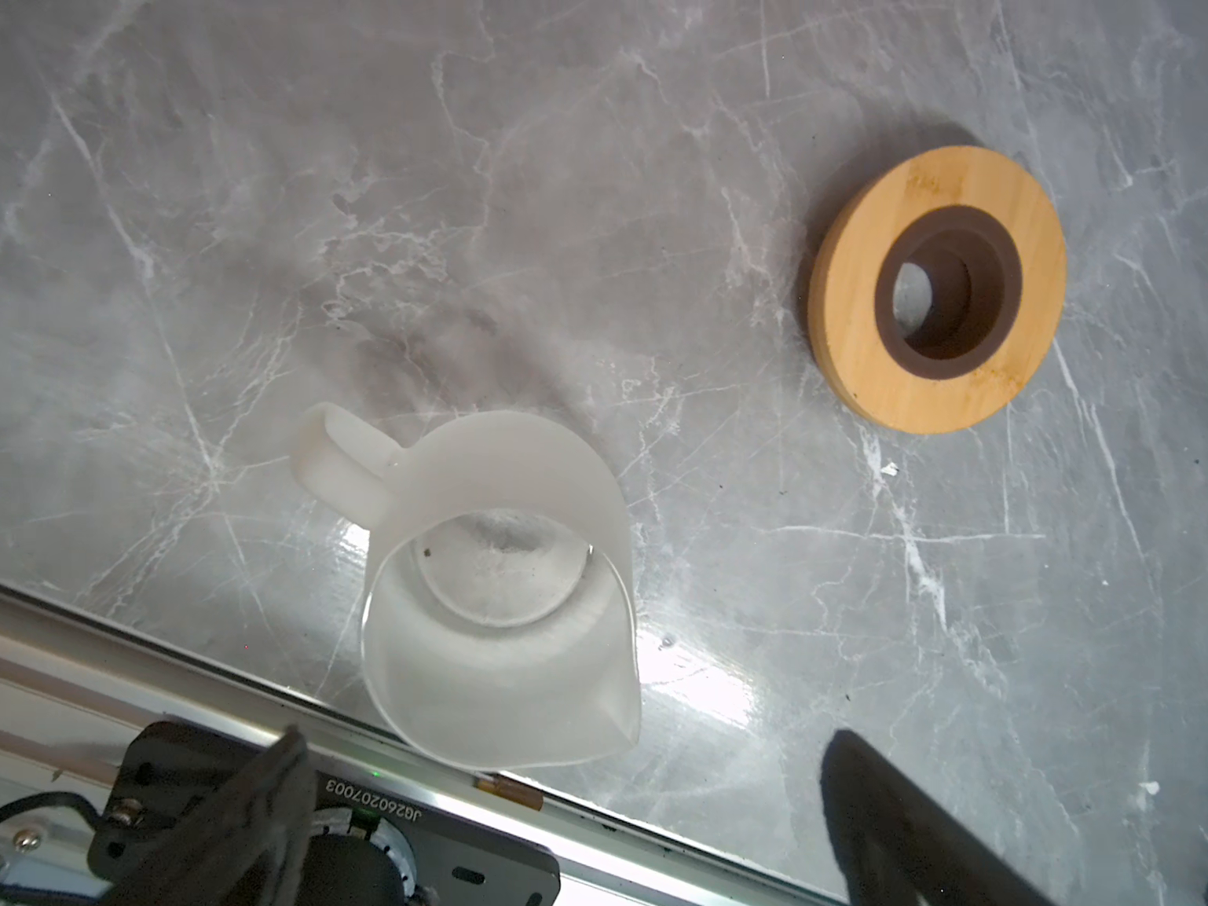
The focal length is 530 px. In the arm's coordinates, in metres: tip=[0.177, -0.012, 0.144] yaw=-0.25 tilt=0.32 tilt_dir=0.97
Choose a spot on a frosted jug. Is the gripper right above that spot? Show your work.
Frosted jug: pixel (496, 588)
Where the gripper would land: (527, 533)
Offset right in the picture ≈ -0.014 m
Offset up in the picture ≈ -0.023 m
Picture right, in the arm's axes = (cos(yaw), sin(yaw)) = (cos(-0.25), sin(-0.25)) = (0.969, -0.247)
Picture up, in the arm's axes = (-sin(yaw), cos(yaw)) = (0.247, 0.969)
Move = offset right * picture right + offset up * picture up = -0.014 * (0.969, -0.247) + (-0.023) * (0.247, 0.969) = (-0.019, -0.019) m
Target = tip + move = (0.177, -0.012) + (-0.019, -0.019) = (0.158, -0.031) m
Length of the move = sqrt((-0.019)^2 + (-0.019)^2) = 0.027 m
Lined up (within 0.02 m)? 0.027 >= 0.02, so no
